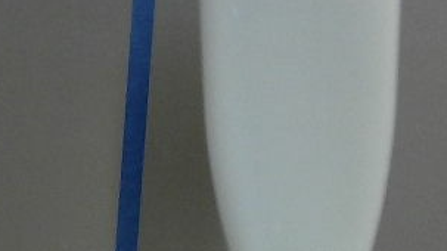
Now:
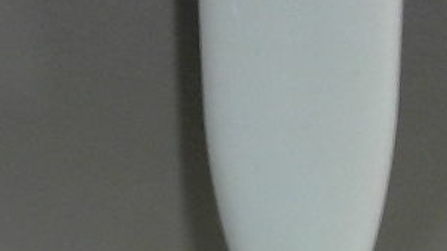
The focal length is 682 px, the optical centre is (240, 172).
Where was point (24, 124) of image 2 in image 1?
[185, 176]
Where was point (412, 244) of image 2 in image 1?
[416, 245]
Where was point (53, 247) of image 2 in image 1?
out of view
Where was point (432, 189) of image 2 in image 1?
[426, 211]
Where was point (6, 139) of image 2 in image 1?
[174, 185]
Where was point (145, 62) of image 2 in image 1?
hidden
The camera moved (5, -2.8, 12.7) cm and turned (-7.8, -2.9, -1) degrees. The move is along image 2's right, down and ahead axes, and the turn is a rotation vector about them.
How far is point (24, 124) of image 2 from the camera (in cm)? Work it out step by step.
In image 1: (185, 176)
Lens distortion: small
Without the rotation = (185, 176) rotated by (7.8, 2.9, 1) degrees = (220, 82)
Parallax in x = 220 - 24 = 196 px
Pixels from centre = 220 - 240 = -20 px
Depth = (focal length × move right - pixels from centre × move ahead) / parallax = (682 × 5 - (-20) × 12.7) / 196 = (3410 - (-254)) / 196 = 3664 / 196 = 18.7 cm
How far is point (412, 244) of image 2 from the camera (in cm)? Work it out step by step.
In image 1: (416, 245)
Lens distortion: small
Without the rotation = (416, 245) rotated by (7.8, 2.9, 1) degrees = (452, 156)
Parallax in y = 156 - 244 = -88 px
Pixels from centre = 156 - 172 = -16 px
Depth = (focal length × move down - pixels from centre × move ahead) / parallax = (682 × (-2.8) - (-16) × 12.7) / (-88) = (-1909.6 - (-203.2)) / (-88) = -1706.4 / (-88) = 19.4 cm
